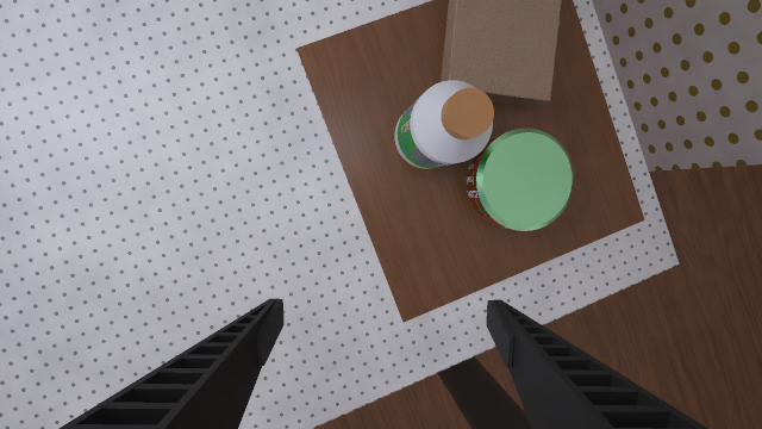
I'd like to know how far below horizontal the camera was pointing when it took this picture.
82°
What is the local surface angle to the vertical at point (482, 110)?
90°
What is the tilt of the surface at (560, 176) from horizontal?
0°
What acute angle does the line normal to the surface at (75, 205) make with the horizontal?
90°
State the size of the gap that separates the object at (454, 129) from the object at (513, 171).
0.015 m
